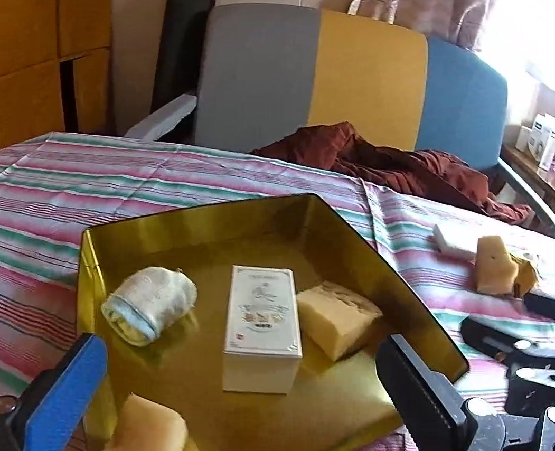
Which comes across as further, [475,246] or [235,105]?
[235,105]

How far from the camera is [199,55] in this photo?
3.471 feet

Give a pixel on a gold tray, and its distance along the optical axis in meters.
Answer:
(190, 219), 0.351 meters

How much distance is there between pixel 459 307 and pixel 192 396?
31.9 cm

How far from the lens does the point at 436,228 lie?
0.459 m

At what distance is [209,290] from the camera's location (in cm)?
31.8

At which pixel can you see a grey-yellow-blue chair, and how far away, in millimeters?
[354, 82], 971 millimeters

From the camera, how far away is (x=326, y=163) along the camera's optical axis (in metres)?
0.675

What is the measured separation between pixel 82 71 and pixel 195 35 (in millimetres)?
459

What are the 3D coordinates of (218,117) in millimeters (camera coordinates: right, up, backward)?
(-195, 370, -1052)

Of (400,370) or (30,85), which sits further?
(30,85)

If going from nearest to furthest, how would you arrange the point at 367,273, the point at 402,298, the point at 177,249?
the point at 402,298 → the point at 367,273 → the point at 177,249

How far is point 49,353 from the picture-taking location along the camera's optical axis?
220mm

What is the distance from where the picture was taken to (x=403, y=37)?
91.7 centimetres

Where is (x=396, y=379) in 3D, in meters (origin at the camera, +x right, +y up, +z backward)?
(0.041, -0.050, -0.093)

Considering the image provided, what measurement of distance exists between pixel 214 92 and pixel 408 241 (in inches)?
33.20

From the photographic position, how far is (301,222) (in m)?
0.413

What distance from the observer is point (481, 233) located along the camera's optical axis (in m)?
0.516

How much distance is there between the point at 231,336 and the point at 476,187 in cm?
70.8
